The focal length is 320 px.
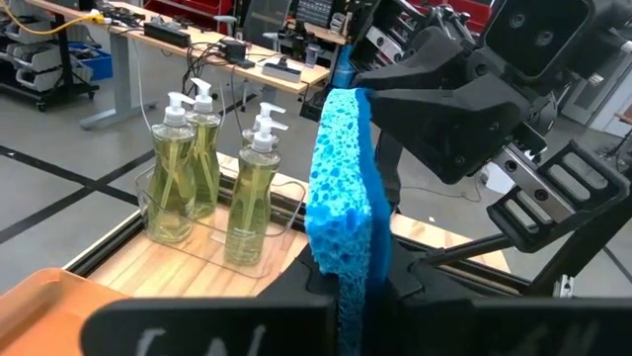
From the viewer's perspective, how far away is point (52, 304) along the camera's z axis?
398mm

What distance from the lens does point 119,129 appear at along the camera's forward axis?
7.937 ft

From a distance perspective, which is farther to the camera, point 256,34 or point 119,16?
point 256,34

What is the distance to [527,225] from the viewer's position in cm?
18.1

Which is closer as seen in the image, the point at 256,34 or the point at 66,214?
the point at 66,214

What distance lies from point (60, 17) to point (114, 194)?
1.351 meters

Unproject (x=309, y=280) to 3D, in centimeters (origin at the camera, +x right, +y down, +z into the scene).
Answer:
(-0.2, 2.0, 6.5)

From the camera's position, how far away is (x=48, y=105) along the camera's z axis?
2406mm

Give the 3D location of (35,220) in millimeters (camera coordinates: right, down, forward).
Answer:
(-1369, 188, 1526)

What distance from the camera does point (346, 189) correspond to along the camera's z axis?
0.232 ft

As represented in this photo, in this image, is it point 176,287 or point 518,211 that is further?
point 176,287

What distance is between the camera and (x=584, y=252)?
538 mm

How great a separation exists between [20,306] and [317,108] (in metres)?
1.722

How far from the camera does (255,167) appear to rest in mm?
457

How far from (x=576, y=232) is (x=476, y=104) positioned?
1.743 ft

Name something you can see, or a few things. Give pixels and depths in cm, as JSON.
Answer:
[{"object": "sponge", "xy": [341, 188], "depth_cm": 7.1}]

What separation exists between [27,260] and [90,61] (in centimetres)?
208.4

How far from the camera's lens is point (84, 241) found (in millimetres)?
1495
